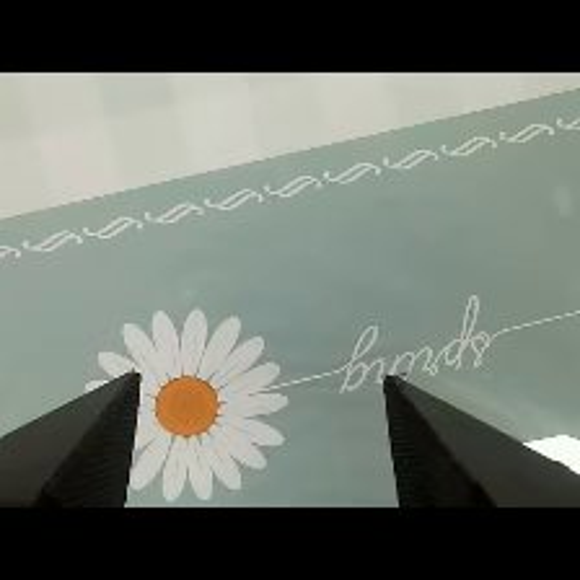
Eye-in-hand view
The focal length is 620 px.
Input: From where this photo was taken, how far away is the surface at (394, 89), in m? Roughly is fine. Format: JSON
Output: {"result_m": 0.35}
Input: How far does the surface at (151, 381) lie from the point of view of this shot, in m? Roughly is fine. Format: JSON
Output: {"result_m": 0.37}
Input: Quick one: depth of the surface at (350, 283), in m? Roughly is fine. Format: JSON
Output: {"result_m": 0.37}
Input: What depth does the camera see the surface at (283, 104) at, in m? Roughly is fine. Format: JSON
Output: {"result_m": 0.35}
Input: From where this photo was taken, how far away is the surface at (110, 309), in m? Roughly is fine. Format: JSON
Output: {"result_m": 0.36}
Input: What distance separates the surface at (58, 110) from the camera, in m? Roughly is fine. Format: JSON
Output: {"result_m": 0.34}
